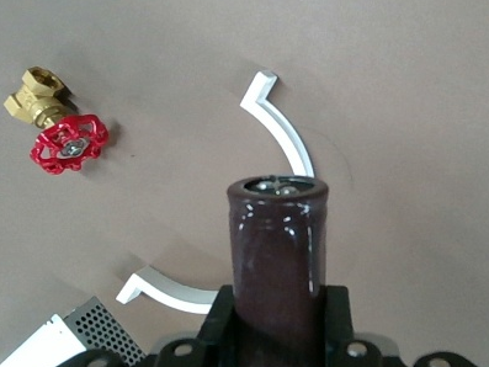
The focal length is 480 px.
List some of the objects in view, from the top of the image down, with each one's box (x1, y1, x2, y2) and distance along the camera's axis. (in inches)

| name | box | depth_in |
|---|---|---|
| white curved plastic part | [240, 70, 315, 177] | 12.0 |
| brass valve red handle | [31, 115, 108, 175] | 12.6 |
| white curved plastic part | [116, 266, 217, 314] | 13.6 |

